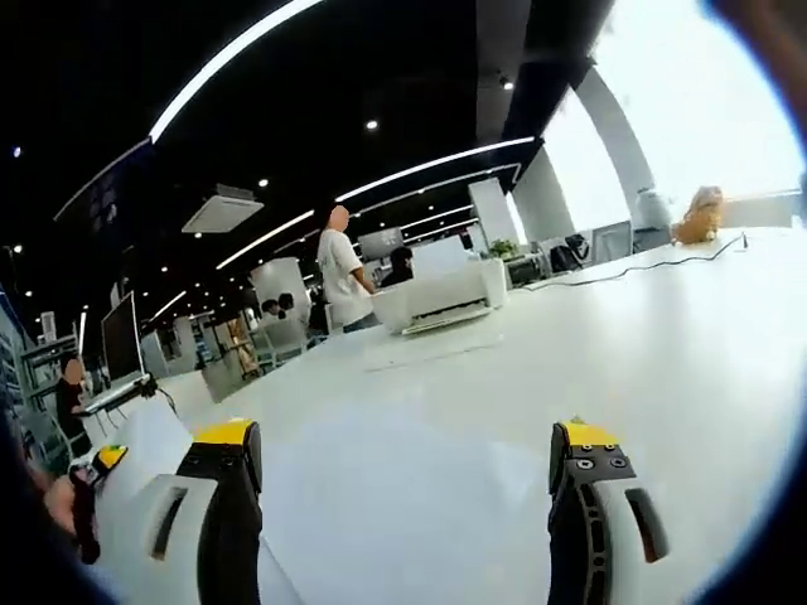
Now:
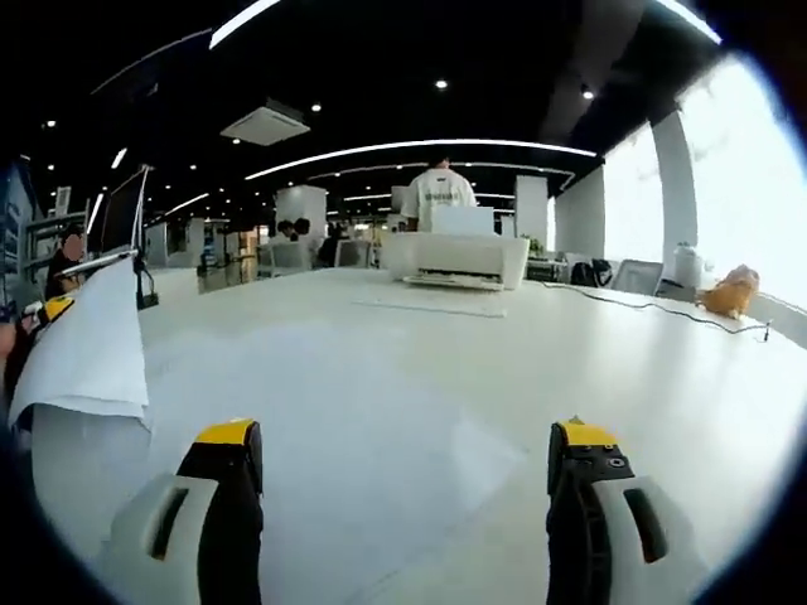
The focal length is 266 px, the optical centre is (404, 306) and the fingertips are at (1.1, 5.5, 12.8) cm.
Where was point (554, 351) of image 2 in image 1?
[554, 355]
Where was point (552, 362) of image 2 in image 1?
[556, 366]
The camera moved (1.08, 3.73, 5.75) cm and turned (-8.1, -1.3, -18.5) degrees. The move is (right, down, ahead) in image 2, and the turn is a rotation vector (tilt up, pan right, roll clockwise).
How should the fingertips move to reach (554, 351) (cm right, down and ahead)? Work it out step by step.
Same point in image 1: (554, 355)
Lens distortion: too large to triangulate
Depth ≈ 27.7 cm
Right of the camera ≈ 17.8 cm
Down from the camera ≈ 5.3 cm
From the fingertips = (right, down, depth) - fingertips = (17.8, 5.3, 27.7) - (1.1, 5.5, 12.8) = (16.7, -0.2, 14.9) cm
Would the fingertips close on that exact spot? no
